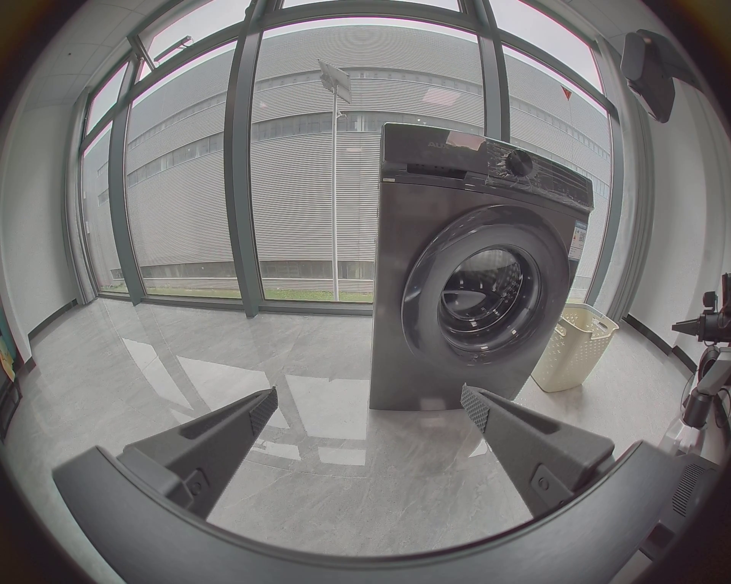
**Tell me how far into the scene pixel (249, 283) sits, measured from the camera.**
114.8 cm.

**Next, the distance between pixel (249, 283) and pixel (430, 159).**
120.5 cm.

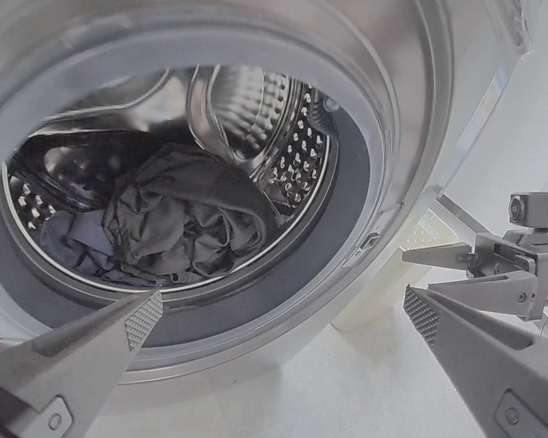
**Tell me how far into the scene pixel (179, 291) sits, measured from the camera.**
31.6 cm.

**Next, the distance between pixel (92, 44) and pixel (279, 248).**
29.5 cm.

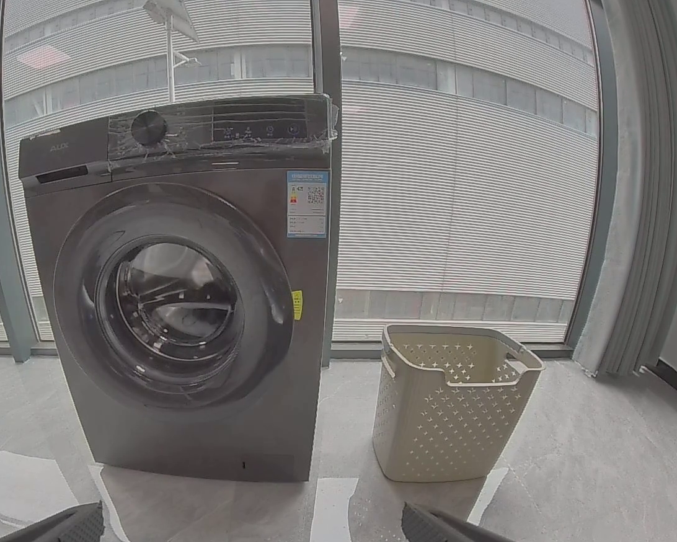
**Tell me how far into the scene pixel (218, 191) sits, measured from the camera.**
51.1 cm.

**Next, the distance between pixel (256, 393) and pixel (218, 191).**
39.4 cm.

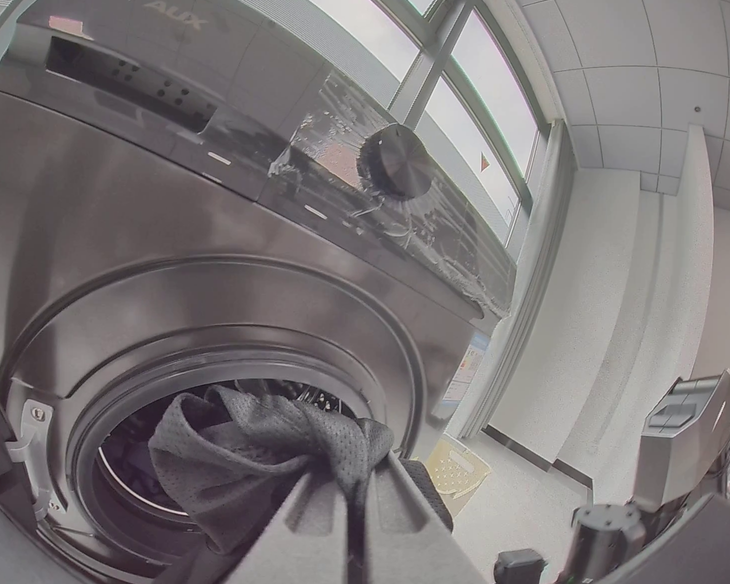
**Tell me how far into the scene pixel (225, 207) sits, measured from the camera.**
13.3 cm.

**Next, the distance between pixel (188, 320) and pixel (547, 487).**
240.7 cm.

